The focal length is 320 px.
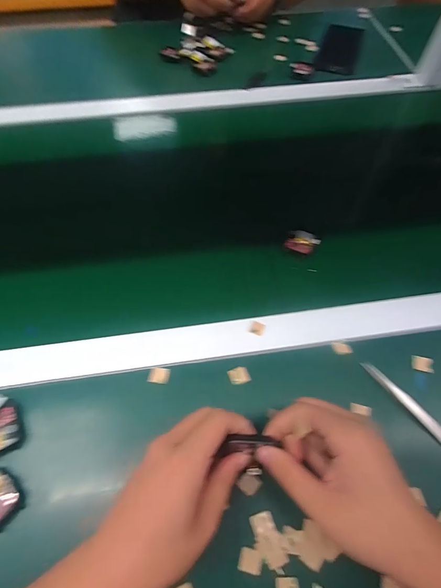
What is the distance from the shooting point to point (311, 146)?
68.6 centimetres

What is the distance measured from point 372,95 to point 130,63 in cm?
56.1

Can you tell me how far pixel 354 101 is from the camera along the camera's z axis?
0.605m

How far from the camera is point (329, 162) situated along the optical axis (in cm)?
72.7

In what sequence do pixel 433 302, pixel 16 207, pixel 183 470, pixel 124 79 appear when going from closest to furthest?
pixel 183 470 → pixel 433 302 → pixel 16 207 → pixel 124 79

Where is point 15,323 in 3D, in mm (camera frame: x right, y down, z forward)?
(-389, 56, 616)

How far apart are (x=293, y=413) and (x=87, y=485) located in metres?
0.208

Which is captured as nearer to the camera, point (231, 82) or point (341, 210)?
point (231, 82)

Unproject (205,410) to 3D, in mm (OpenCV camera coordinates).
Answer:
(-12, 93, 260)

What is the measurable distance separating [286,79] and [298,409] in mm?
608

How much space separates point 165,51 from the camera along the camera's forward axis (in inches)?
24.65

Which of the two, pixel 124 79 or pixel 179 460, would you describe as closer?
pixel 179 460

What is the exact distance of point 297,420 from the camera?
0.813 feet

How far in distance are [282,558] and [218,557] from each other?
5.2 centimetres

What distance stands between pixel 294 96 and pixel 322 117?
0.258 feet

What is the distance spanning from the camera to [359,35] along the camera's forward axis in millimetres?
679

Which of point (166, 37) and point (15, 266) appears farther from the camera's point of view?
point (166, 37)

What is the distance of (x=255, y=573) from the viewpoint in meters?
0.260

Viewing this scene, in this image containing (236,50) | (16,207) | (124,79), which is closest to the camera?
(16,207)

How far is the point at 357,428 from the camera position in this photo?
23.7 cm

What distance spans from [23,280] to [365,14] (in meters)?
0.958

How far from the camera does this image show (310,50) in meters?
0.667

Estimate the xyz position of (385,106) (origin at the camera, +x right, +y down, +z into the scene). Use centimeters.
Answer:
(32.4, -36.9, 63.7)
